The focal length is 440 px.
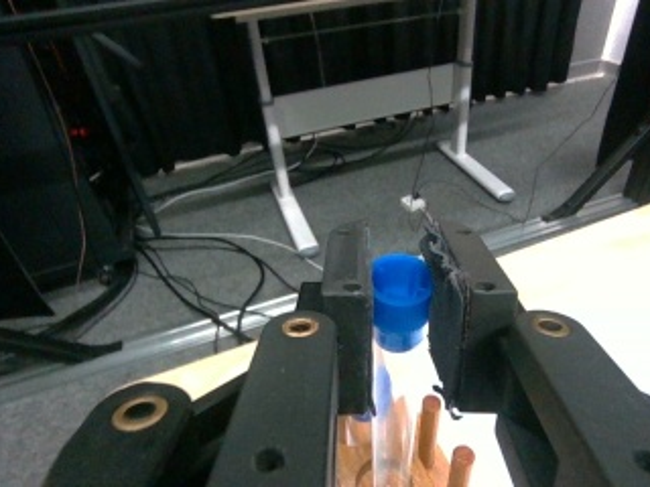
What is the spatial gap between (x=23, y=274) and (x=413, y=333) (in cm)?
125.7

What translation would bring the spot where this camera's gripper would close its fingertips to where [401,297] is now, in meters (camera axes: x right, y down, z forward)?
(-0.002, 0.004, -0.019)

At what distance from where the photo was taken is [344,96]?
1.58 meters

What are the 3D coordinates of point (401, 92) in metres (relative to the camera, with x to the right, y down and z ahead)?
(0.285, -0.563, 1.624)

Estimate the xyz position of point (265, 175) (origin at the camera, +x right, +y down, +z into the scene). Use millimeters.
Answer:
(-248, -286, 1880)

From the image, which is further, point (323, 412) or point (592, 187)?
point (592, 187)

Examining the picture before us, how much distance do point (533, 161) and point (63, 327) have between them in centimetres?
172.8

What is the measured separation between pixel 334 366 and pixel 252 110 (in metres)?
2.04

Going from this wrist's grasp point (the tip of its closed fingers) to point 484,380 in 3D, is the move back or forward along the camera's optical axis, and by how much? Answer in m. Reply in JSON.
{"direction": "back", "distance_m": 0.035}

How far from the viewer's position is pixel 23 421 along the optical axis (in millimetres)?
1066

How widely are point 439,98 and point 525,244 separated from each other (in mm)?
691

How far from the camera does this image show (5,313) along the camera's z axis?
114.8 centimetres

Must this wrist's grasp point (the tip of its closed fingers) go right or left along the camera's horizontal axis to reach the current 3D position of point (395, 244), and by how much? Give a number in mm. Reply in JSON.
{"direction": "right", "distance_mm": 210}

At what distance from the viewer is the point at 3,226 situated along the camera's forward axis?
1.17 metres

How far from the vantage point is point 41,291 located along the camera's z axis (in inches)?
53.89

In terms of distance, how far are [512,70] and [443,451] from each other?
234.3cm

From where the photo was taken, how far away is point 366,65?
1855 mm

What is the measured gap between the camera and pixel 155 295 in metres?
1.37

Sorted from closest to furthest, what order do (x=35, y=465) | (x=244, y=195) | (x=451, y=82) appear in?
(x=35, y=465)
(x=451, y=82)
(x=244, y=195)

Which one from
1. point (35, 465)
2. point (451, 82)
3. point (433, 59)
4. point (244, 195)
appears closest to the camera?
point (35, 465)

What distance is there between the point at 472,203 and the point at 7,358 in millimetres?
1474

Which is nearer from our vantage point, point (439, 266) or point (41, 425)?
point (439, 266)

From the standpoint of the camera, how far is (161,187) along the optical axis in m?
1.90

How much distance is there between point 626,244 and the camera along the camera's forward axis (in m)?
0.42

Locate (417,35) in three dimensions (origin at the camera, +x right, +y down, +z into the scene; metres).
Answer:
(0.396, -0.890, 1.855)

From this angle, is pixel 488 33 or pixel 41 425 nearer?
pixel 41 425

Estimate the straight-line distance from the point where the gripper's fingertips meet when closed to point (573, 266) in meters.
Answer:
0.36
